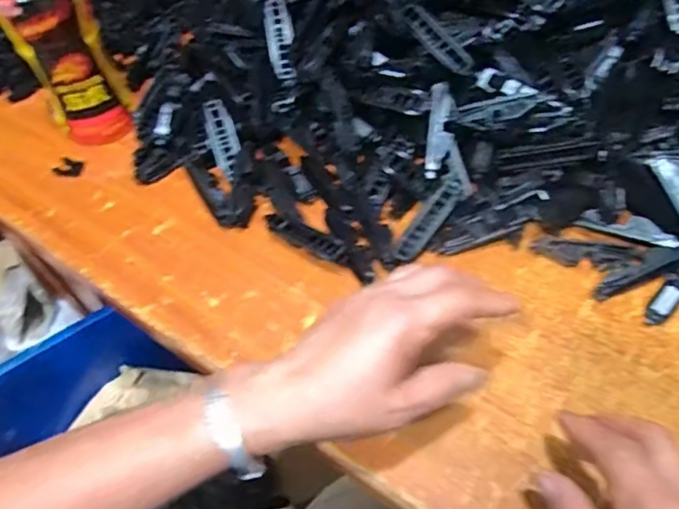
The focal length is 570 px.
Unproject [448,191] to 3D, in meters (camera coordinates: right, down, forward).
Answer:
(0.087, -0.050, 0.452)

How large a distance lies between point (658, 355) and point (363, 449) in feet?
0.734

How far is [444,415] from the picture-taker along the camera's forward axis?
1.262 feet

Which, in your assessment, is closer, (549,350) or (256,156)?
(549,350)

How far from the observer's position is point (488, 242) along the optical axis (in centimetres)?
45.2

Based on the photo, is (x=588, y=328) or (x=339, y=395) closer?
(x=339, y=395)

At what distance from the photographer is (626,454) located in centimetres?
28.0

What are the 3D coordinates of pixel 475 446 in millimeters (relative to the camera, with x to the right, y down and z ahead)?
(89, 126, 371)

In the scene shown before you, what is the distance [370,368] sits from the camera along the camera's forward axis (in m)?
0.302

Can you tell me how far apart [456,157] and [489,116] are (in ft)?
0.144

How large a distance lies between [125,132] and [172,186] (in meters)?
0.084

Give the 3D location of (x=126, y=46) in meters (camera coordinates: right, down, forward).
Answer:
(-0.231, -0.225, 0.624)

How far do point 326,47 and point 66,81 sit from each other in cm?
22.5

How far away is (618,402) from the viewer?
384 mm

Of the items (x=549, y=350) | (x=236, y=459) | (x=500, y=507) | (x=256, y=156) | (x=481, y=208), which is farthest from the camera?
(x=256, y=156)

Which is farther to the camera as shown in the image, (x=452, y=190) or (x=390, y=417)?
(x=452, y=190)

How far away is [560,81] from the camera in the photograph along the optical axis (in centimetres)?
47.3

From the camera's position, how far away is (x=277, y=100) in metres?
0.526

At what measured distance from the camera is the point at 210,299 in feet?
1.473

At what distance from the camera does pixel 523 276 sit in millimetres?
447

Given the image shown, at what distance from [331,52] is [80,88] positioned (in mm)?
223

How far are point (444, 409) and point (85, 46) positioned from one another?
0.406m

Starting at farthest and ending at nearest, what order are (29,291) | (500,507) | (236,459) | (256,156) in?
(29,291), (256,156), (500,507), (236,459)
